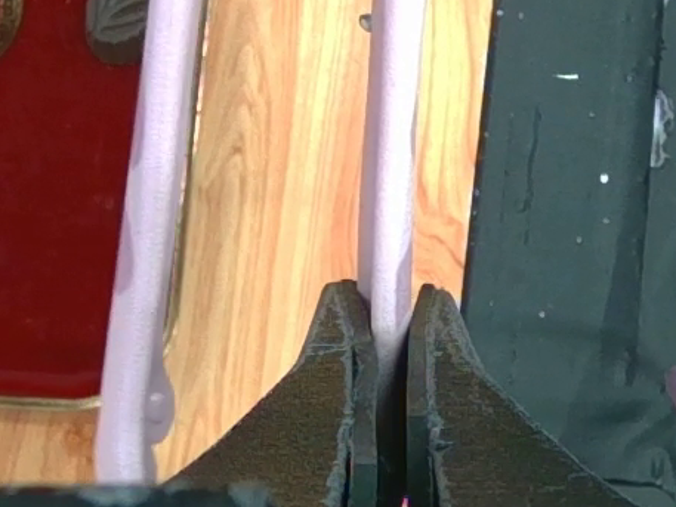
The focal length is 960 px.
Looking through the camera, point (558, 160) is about 13.0 inches away.
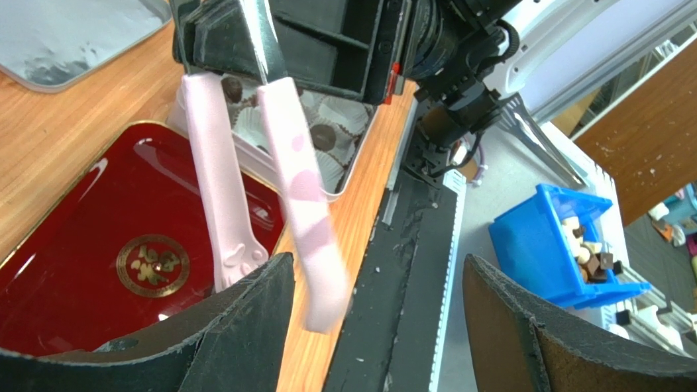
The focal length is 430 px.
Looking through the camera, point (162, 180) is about 16.0 inches away.
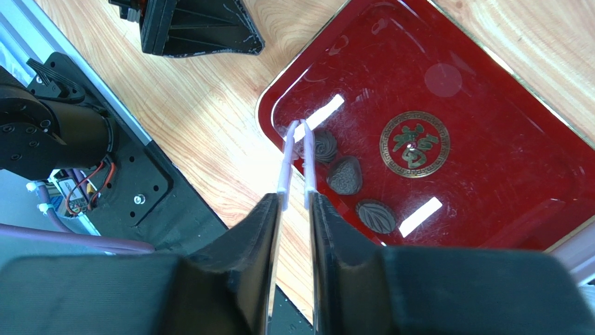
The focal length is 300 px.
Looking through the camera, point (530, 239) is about 9.1 inches away.
